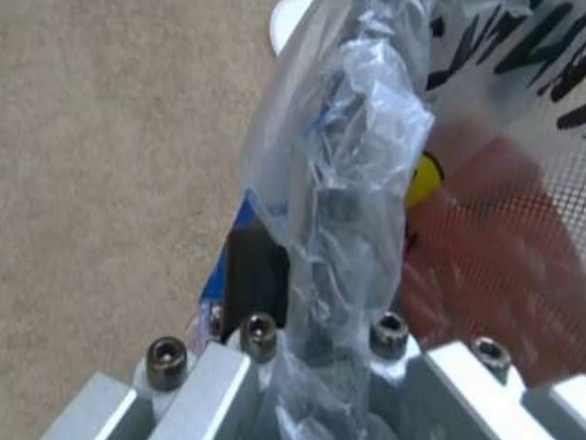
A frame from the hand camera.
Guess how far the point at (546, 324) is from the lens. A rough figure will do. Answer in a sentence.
The point at (546, 324) lies at roughly 220 mm from the camera.

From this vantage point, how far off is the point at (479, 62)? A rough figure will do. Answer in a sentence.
The point at (479, 62) has a depth from the camera of 165 mm.

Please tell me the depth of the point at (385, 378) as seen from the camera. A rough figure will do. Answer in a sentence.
The point at (385, 378) sits 94 mm from the camera.

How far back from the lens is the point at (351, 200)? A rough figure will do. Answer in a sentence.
The camera's distance to the point at (351, 200) comes out to 98 mm.

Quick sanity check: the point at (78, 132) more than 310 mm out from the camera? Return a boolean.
True

